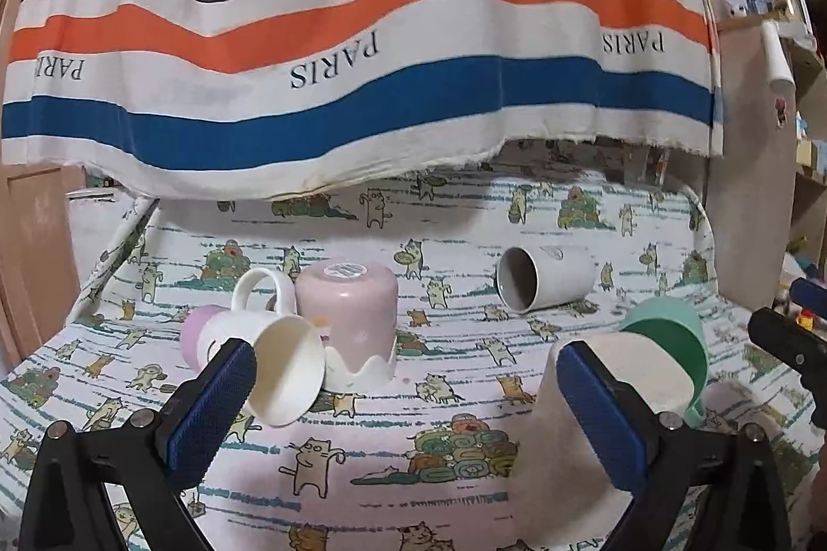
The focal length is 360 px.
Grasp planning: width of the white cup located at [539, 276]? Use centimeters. 7.3
